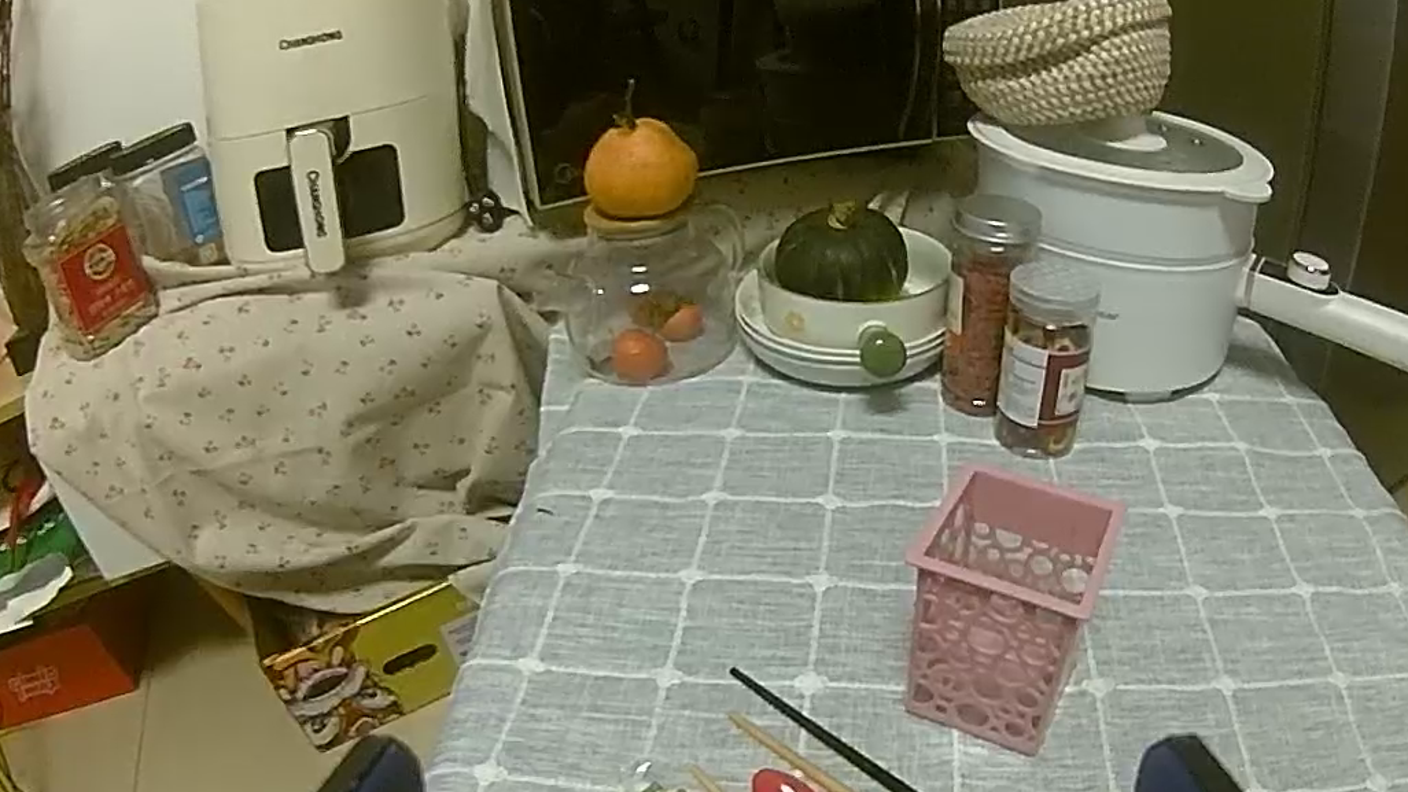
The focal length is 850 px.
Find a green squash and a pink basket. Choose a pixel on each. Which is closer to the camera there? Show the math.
Green squash: at (847, 249), depth ~ 57.8 cm
Pink basket: at (1045, 540), depth ~ 36.8 cm
Compare the depths: 36.8 < 57.8
Closer: pink basket
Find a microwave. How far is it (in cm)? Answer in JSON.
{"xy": [770, 19], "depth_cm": 59.8}
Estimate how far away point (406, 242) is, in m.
0.641
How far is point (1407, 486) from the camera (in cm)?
96.4
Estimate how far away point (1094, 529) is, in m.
0.351
